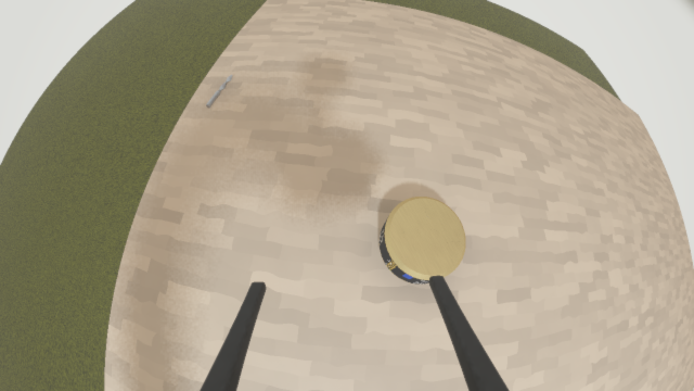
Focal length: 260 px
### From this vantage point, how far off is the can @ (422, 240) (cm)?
23.1 centimetres

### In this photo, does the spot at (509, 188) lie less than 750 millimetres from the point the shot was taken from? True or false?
true

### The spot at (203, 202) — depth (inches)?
10.5 inches

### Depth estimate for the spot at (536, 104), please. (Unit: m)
0.412 metres

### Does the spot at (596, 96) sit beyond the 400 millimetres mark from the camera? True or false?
true

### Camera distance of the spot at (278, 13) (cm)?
48.2 centimetres

